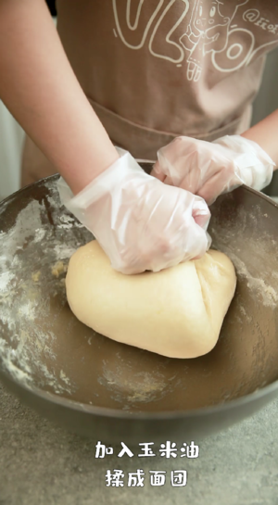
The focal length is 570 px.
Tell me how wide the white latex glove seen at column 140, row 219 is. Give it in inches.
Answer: roughly 3.6 inches
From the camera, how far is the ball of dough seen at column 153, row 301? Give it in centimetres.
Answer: roughly 55.2 centimetres
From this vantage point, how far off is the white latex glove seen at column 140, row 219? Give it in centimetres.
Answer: roughly 53.5 centimetres
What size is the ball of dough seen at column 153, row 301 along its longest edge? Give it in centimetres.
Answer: roughly 15.8 centimetres
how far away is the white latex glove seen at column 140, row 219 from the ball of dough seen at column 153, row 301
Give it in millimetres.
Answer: roughly 82 millimetres
